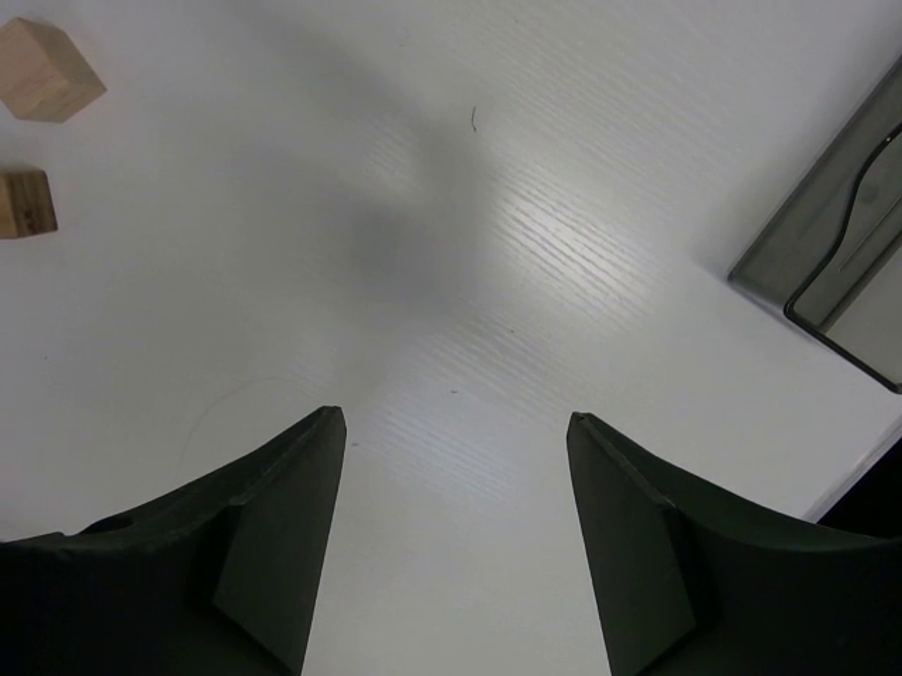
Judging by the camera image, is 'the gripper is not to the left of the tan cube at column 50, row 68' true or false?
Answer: True.
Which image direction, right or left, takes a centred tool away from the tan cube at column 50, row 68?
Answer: Right.
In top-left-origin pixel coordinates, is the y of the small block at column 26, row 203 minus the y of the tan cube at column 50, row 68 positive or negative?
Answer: Positive.
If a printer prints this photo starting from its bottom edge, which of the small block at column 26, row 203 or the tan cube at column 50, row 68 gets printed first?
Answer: The small block.
